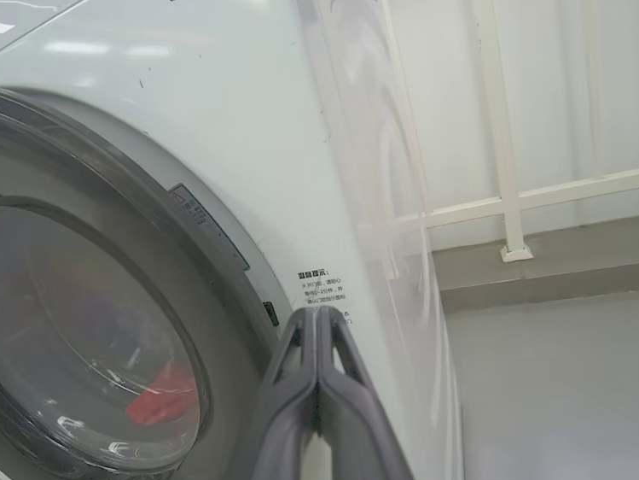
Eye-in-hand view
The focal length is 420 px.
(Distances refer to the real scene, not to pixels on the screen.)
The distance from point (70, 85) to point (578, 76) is 1051 millimeters.
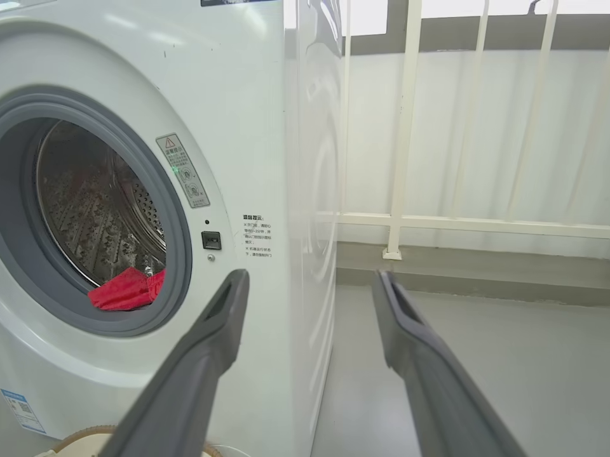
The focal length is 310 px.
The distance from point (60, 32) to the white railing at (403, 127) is 923 millimeters.
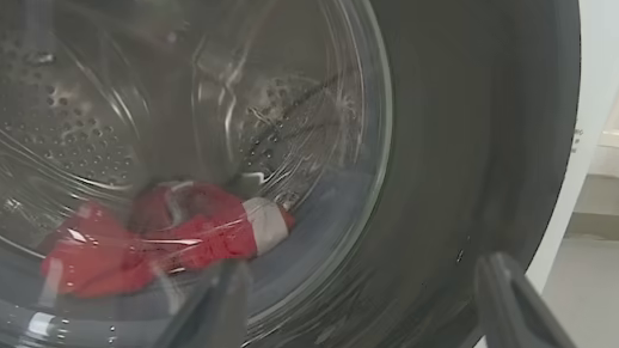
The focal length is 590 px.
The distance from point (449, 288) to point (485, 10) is 157 millimeters.
